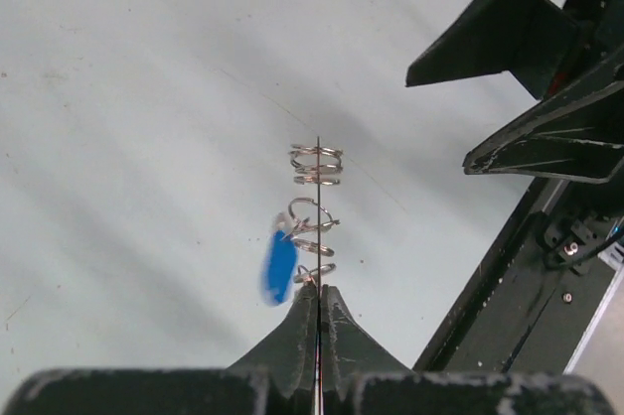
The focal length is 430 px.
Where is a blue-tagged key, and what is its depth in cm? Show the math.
Location: (282, 257)
Edge pixels: (270, 304), (290, 223)
Size in the image = sqrt((290 - 270)^2 + (304 - 223)^2) = 83 px
Physical size: about 7.8 cm
Depth = focal length * physical size / size in the image = 430 * 7.8 / 83 = 40.4 cm
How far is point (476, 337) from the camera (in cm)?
44.2
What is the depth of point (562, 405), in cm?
3.2
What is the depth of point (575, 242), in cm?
47.7
